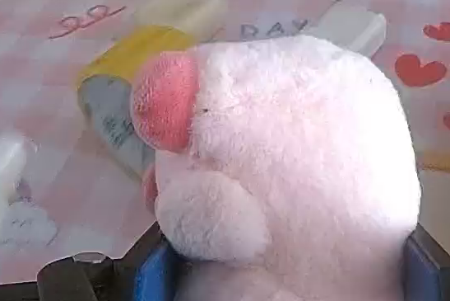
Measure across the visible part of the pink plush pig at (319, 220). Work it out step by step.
Physical span ≈ 5.1 cm
Edges: (163, 234), (418, 212)
Apparent span = √((418 - 163)² + (234 - 212)²) = 256 px
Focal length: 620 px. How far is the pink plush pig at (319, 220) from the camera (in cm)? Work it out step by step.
Depth = focal length × physical span / apparent span = 620 × 5.1 / 256 = 12.4 cm
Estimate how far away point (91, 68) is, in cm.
29.7
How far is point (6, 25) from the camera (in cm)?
46.2
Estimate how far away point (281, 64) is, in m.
0.124
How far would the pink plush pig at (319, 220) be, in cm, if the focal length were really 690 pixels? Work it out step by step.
Depth = focal length × physical span / apparent span = 690 × 5.1 / 256 = 13.7 cm
